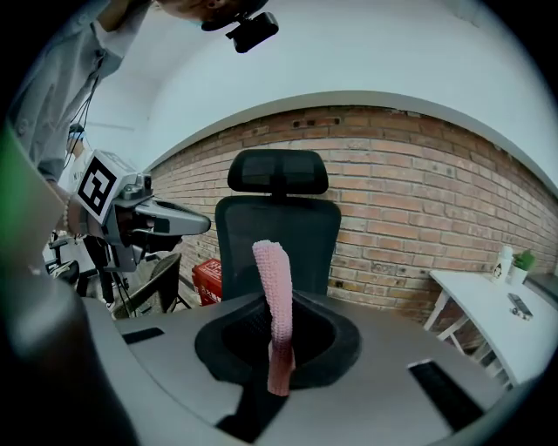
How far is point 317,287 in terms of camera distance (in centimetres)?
53.9

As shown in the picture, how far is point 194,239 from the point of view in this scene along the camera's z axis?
1.066m

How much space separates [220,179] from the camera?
826 millimetres

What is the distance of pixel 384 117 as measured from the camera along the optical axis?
39.3 cm

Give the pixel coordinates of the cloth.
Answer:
[272,280]

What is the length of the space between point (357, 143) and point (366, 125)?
10.2 centimetres

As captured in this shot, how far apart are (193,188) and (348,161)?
1126mm

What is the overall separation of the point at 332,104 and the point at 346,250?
0.658m

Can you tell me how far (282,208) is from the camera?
0.566m

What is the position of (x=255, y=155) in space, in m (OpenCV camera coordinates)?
(-0.091, -0.252, 0.456)

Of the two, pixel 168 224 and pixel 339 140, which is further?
pixel 339 140

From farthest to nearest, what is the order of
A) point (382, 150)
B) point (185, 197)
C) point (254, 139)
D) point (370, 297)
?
point (185, 197) → point (254, 139) → point (370, 297) → point (382, 150)

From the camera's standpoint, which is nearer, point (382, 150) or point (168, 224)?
point (168, 224)

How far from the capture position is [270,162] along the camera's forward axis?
461 mm

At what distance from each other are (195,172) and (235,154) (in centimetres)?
47.2

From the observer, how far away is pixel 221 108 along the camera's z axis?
0.567 m

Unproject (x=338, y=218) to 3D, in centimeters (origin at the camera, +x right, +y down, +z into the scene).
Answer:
(24.4, -2.0, 52.2)

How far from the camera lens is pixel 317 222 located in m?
0.533
